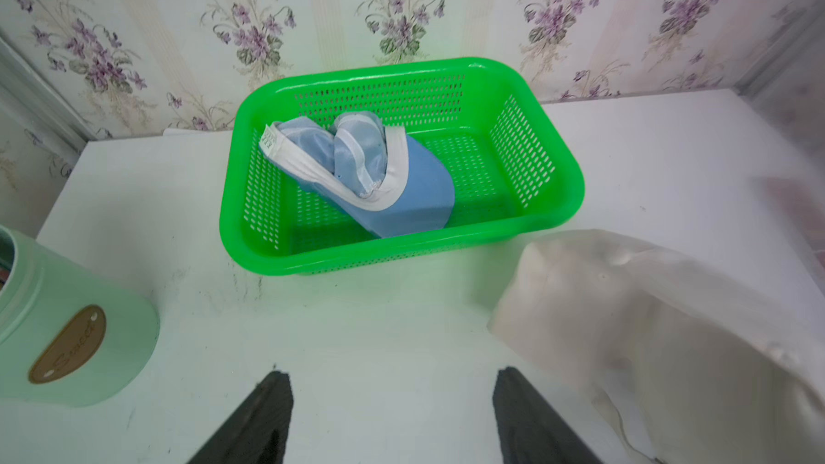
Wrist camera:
In the pointing direction, the distance still to close between the jaws and the green basket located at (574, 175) is 24 cm.
Along the tool axis, the blue cap sits beyond the tool tip by 32 cm.
Relative to the jaws, the side-to-side position of the green basket is 19 cm to the right.
